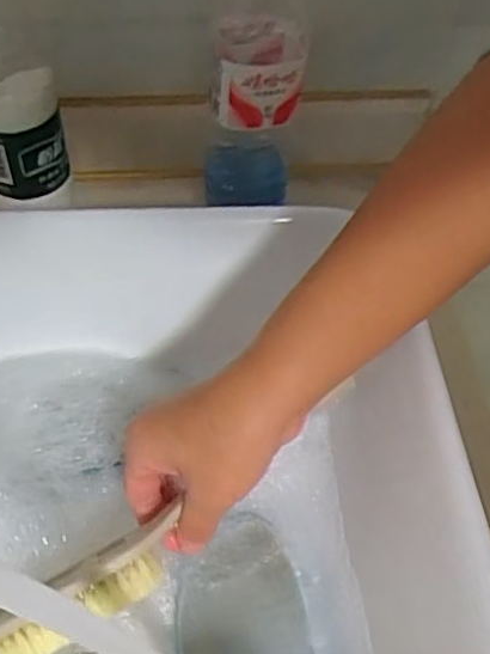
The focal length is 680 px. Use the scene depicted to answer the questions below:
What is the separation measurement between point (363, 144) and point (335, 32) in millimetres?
124

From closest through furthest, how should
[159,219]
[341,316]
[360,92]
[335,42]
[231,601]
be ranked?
[341,316] < [231,601] < [159,219] < [335,42] < [360,92]

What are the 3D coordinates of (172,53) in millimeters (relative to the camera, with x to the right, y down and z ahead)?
(-58, -214, 570)

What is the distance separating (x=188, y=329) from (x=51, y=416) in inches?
3.88

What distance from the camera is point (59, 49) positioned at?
1.837 ft

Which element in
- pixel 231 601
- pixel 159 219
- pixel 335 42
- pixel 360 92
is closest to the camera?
pixel 231 601

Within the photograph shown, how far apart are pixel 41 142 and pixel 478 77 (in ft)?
0.937

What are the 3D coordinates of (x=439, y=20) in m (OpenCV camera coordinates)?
(0.151, -0.236, 0.575)

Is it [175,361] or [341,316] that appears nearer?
[341,316]

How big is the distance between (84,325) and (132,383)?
47 mm

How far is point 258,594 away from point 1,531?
0.143 meters

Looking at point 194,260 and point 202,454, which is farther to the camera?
point 194,260

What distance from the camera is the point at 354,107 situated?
24.03 inches

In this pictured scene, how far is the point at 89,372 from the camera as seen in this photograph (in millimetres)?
410

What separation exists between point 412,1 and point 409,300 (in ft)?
1.076

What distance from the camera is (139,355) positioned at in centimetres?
43.0

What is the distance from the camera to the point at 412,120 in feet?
2.082

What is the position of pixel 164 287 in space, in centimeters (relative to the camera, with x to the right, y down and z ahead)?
(-4.9, -2.3, 41.8)

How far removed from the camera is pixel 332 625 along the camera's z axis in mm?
344

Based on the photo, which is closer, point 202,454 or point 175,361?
point 202,454

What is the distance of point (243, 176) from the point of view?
0.541 m

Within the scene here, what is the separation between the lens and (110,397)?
0.402 m

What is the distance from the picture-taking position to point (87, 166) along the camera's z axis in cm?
60.6
